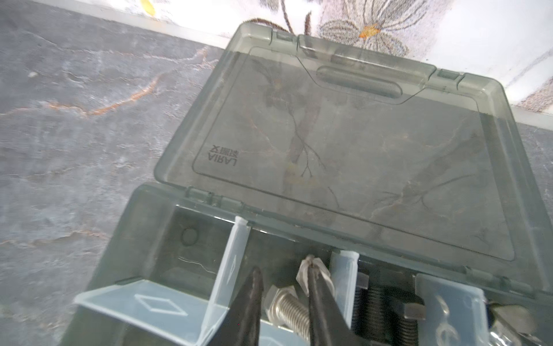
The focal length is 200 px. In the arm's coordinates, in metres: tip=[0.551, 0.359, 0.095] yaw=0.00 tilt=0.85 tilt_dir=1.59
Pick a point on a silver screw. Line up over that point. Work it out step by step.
Silver screw: pixel (288, 308)
Going straight down, the gripper lands at: (282, 266)
Gap right in the picture ≈ 0.005 m
Gap up in the picture ≈ -0.022 m
Picture right, in the arm's axes = (cos(yaw), sin(yaw)) = (cos(0.00), sin(0.00)) = (1.000, 0.000)
Picture up, in the arm's axes = (-sin(yaw), cos(yaw)) = (0.000, 1.000)
Move = gap right · picture right + gap up · picture up = 0.005 · (1.000, 0.000) + (-0.022) · (0.000, 1.000) = (0.005, -0.022) m
Goal = tip + move = (0.551, 0.359) + (0.005, -0.022) = (0.556, 0.337) m
Distance to move = √(0.005² + (-0.022)²) = 0.023 m
Lined up before the move (within 0.02 m)? 0.023 ≥ 0.02, so no
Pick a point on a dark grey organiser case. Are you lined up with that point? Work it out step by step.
Dark grey organiser case: pixel (143, 227)
Going straight down, the gripper lands at: (282, 266)
Gap right in the picture ≈ -0.103 m
Gap up in the picture ≈ 0.026 m
Picture right, in the arm's axes = (cos(yaw), sin(yaw)) = (cos(0.00), sin(0.00)) = (1.000, 0.000)
Picture up, in the arm's axes = (-sin(yaw), cos(yaw)) = (0.000, 1.000)
Move = gap right · picture right + gap up · picture up = -0.103 · (1.000, 0.000) + 0.026 · (0.000, 1.000) = (-0.103, 0.026) m
Goal = tip + move = (0.551, 0.359) + (-0.103, 0.026) = (0.448, 0.385) m
Distance to move = √((-0.103)² + 0.026²) = 0.106 m
Lined up (within 0.02 m)? 0.106 ≥ 0.02, so no
